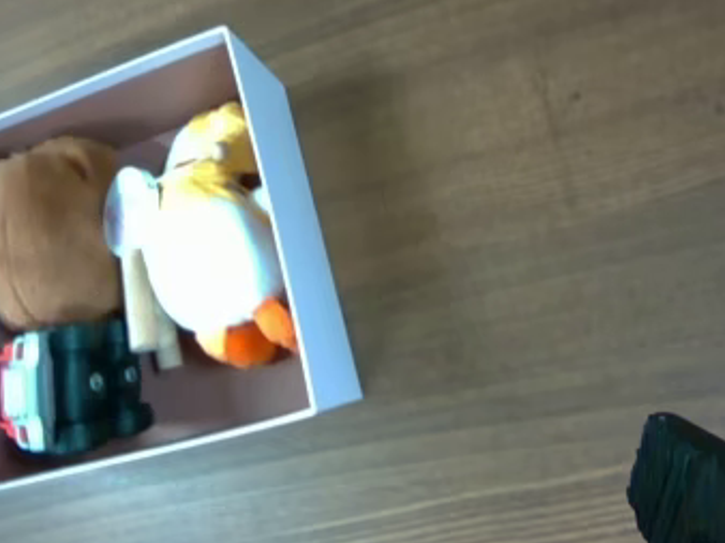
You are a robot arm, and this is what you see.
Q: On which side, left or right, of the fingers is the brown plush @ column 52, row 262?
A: Hmm, left.
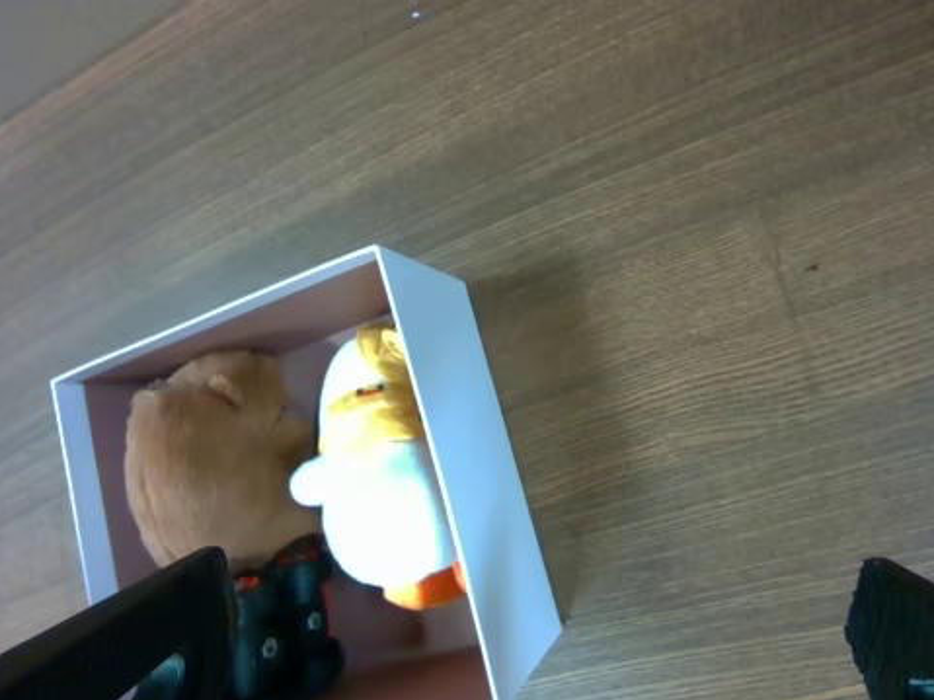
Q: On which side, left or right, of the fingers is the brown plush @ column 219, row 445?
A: Hmm, left.
